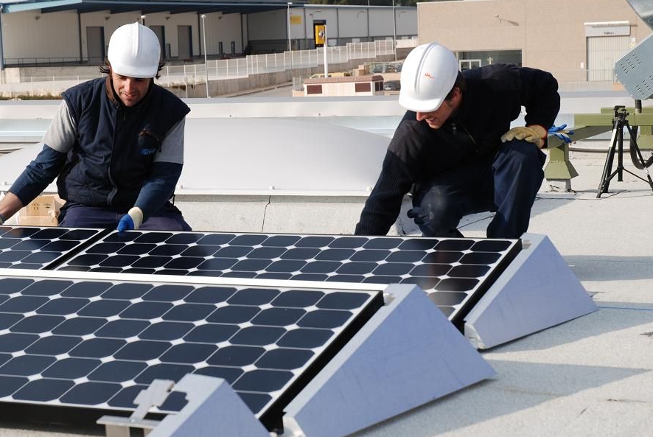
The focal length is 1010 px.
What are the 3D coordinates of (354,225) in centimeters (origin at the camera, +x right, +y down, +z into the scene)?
(21, 6, 785)

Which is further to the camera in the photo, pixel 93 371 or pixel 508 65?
pixel 508 65

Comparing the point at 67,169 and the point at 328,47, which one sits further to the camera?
the point at 328,47

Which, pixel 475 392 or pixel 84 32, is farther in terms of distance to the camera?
pixel 84 32

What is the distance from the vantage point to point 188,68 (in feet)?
184

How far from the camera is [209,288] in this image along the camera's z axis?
3.91m

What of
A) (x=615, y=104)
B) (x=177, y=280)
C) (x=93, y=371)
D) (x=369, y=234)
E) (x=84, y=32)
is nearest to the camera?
(x=93, y=371)

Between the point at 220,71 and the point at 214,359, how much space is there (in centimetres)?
4921

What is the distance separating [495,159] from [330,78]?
41539 millimetres

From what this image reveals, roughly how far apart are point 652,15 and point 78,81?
130ft

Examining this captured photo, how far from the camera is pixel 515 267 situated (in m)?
4.49

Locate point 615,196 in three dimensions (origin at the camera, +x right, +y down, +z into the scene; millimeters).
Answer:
(2682, -206, 9411)

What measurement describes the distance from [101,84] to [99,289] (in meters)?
2.05

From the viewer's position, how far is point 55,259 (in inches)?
182

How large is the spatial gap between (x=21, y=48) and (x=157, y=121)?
6056 cm

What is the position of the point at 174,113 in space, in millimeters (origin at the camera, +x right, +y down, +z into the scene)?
(-877, -607, 5760)

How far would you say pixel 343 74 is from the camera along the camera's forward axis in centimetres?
5348

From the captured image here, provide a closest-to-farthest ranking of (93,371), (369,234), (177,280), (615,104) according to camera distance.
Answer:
(93,371)
(177,280)
(369,234)
(615,104)

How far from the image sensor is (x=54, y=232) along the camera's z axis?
518cm

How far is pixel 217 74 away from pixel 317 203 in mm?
43954

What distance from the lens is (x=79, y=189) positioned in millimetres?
5832

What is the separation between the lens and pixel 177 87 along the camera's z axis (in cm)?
4587

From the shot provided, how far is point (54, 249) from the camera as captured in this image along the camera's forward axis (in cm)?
480
